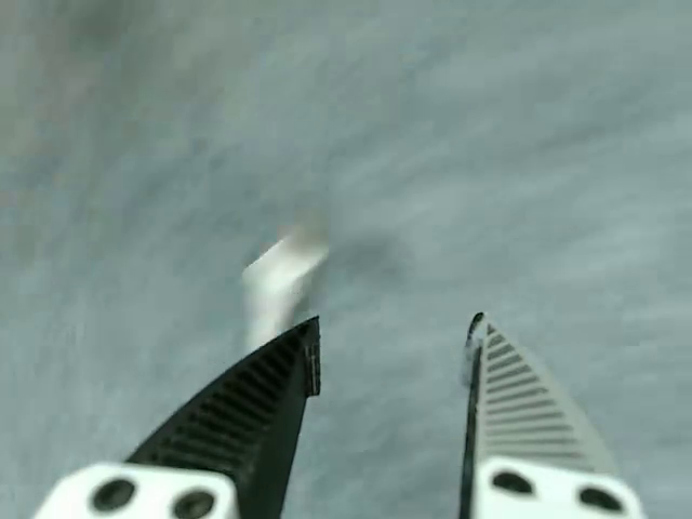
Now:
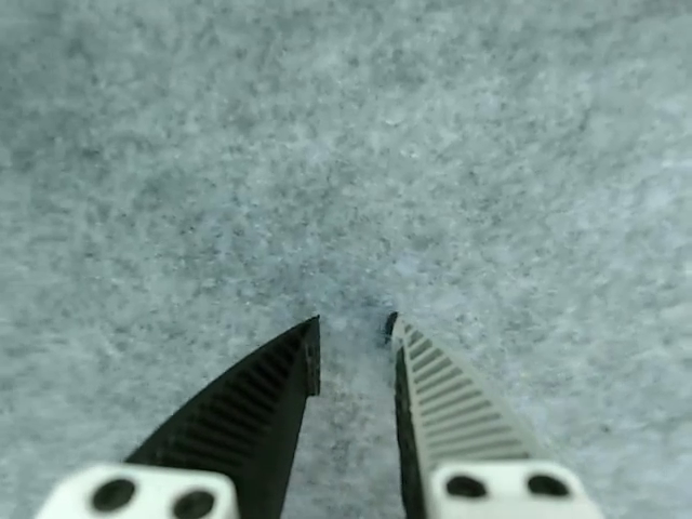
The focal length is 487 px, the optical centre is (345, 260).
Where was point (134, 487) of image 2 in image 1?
on the gripper
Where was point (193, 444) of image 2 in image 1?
on the gripper
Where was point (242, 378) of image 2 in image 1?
on the gripper
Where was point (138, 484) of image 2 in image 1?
on the gripper
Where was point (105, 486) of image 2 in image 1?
on the gripper
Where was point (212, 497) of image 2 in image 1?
on the gripper
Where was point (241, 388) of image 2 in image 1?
on the gripper
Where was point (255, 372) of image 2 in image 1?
on the gripper
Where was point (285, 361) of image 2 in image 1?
on the gripper
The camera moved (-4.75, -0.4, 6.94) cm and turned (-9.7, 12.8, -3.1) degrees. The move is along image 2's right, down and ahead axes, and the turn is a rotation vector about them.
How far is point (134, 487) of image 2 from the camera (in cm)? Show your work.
In image 1: it moves with the camera, so can't triangulate
Depth by eye ≈ 7.4 cm
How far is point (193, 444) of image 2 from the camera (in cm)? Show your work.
In image 1: it moves with the camera, so can't triangulate
Depth by eye ≈ 8.5 cm
